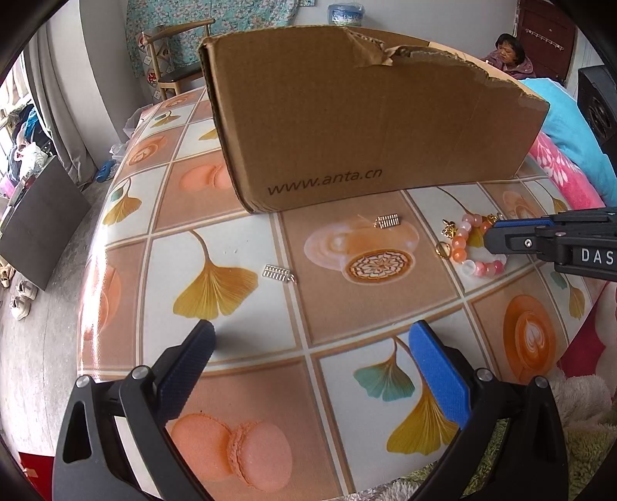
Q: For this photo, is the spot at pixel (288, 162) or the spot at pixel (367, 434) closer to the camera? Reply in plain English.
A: The spot at pixel (367, 434) is closer to the camera.
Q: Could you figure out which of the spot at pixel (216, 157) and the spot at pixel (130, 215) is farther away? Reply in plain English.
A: The spot at pixel (216, 157) lies farther out.
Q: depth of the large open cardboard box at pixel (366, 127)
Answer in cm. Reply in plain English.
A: Depth: 11.2 centimetres.
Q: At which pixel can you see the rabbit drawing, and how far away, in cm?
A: I can't tell, because I don't see any rabbit drawing.
